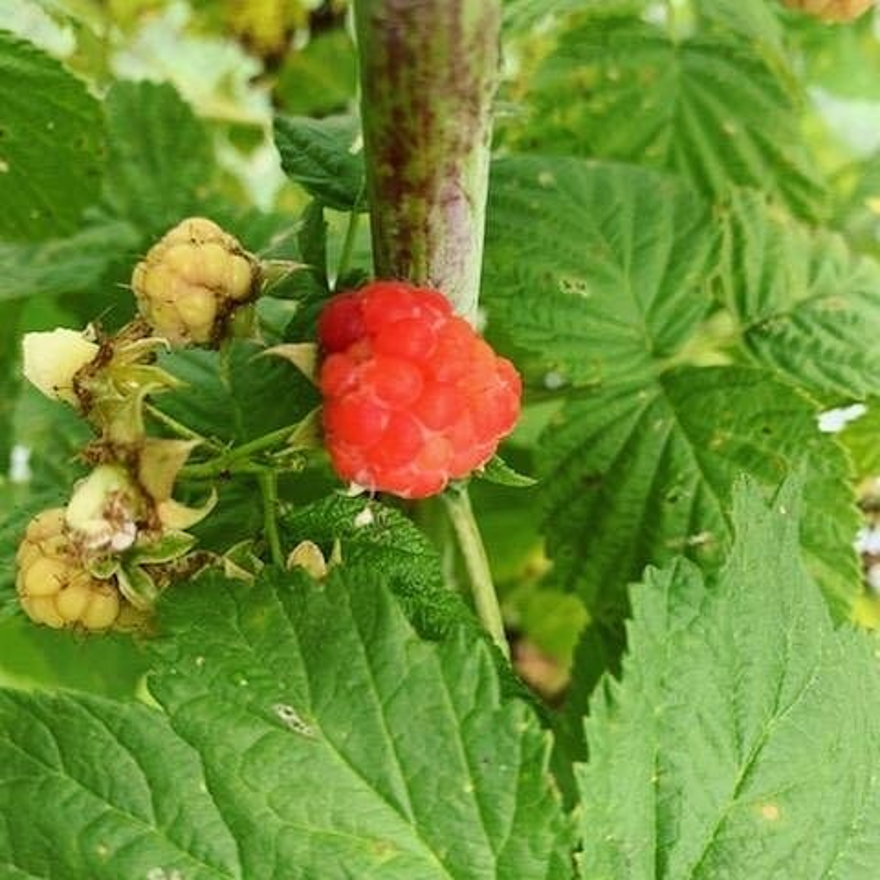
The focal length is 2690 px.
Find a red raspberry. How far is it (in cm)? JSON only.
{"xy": [409, 389], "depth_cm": 23.0}
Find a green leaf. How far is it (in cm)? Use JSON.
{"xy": [686, 481], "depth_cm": 30.9}
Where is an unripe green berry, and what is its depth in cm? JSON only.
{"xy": [195, 283], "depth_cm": 23.9}
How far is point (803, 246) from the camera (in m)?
0.327
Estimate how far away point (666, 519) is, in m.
0.308
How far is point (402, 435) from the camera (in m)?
0.229
